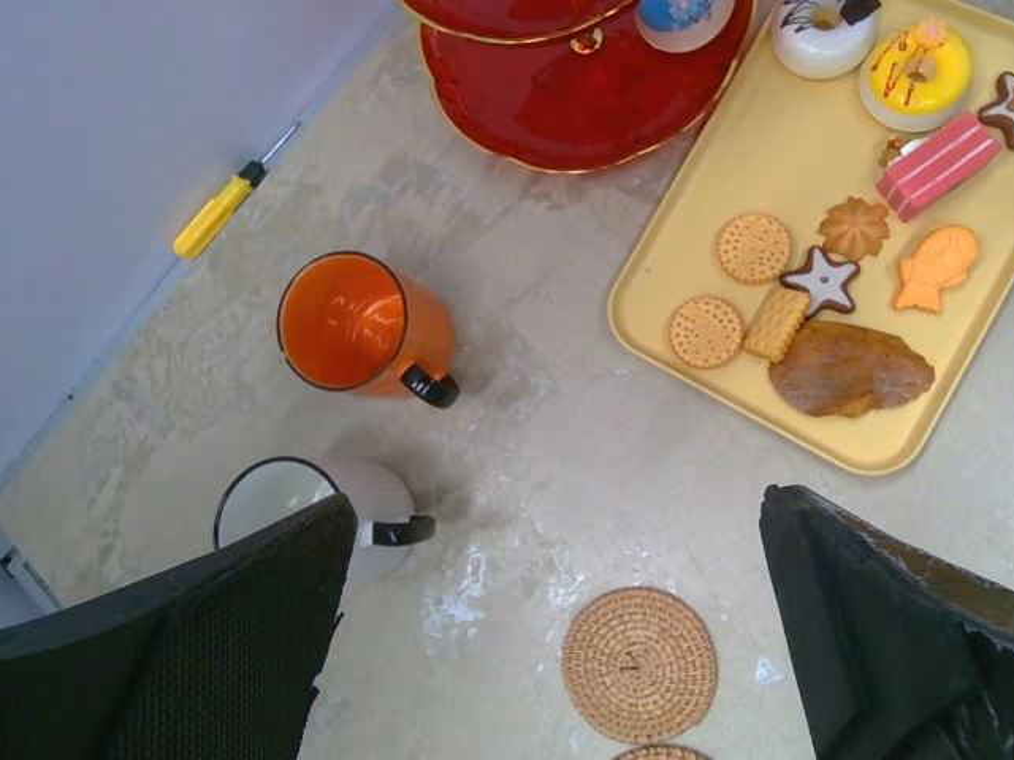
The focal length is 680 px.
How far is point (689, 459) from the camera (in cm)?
45.3
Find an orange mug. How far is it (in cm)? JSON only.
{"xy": [363, 323], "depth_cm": 49.1}
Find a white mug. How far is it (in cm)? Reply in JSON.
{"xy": [284, 483], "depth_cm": 41.0}
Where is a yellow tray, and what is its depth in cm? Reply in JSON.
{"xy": [783, 157], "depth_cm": 46.2}
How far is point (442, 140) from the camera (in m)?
0.512
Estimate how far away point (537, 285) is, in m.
0.485
